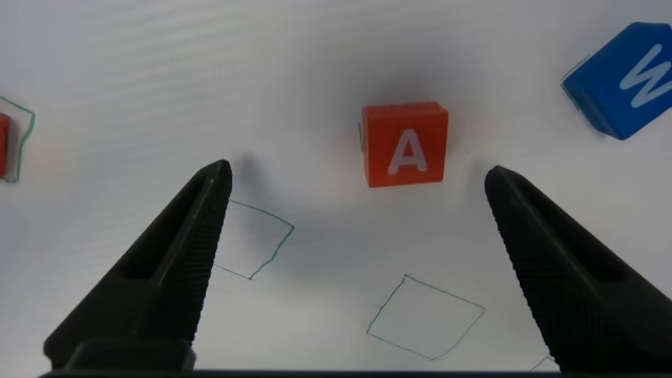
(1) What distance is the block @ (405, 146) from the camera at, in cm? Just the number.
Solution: 12.1
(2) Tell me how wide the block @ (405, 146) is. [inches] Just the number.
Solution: 1.2
